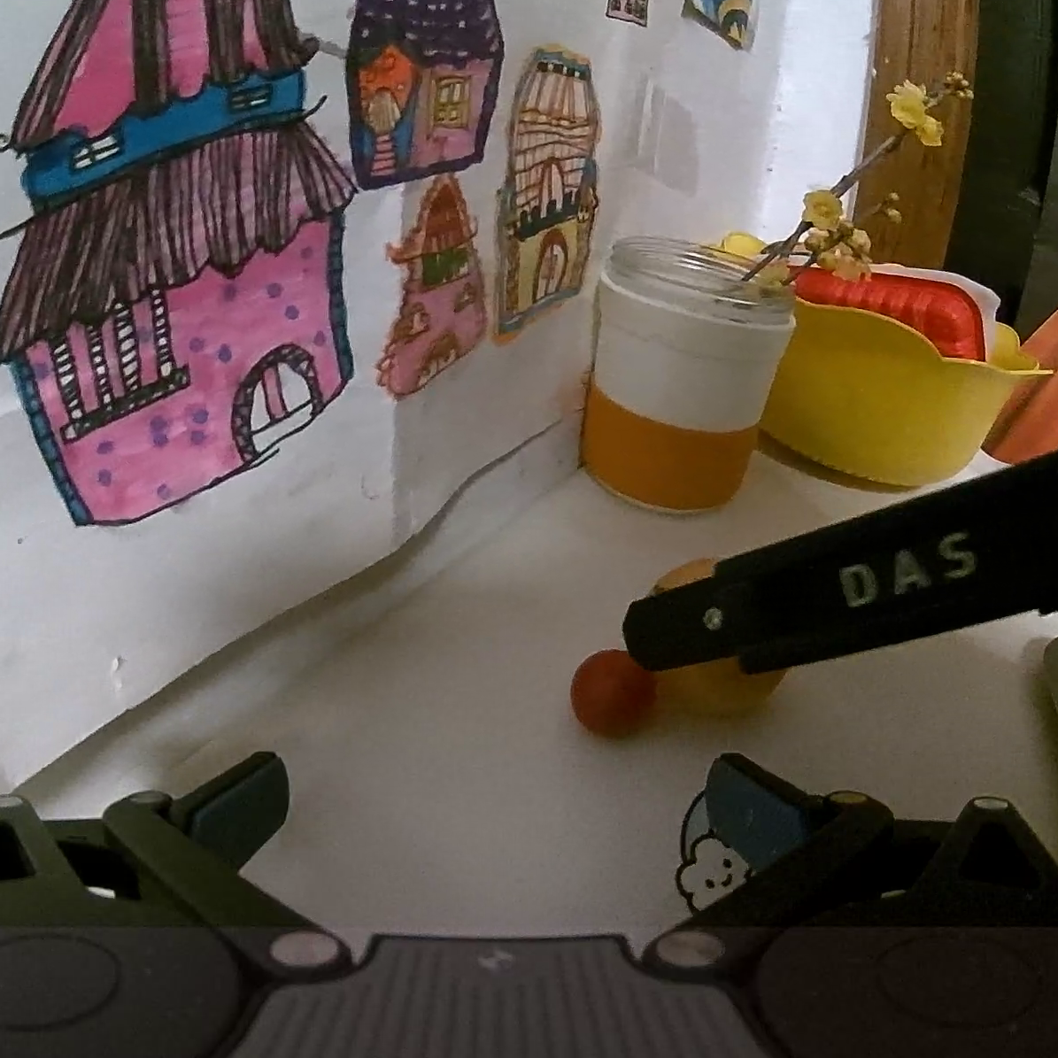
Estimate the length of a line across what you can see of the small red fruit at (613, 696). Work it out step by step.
Actual span ≈ 2.5 cm
Endpoints: (579, 667), (644, 722)
Span in the image = √((644 - 579)² + (722 - 667)²) = 85 px
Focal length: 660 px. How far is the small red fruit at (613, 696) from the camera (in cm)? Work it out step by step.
Distance = focal length × actual span / span in the image = 660 × 2.5 / 85 = 19.4 cm
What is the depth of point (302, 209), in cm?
11.5
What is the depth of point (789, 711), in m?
0.198
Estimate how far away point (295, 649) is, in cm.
18.9
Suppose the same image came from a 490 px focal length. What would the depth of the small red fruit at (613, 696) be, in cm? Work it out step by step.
Distance = focal length × actual span / span in the image = 490 × 2.5 / 85 = 14.4 cm
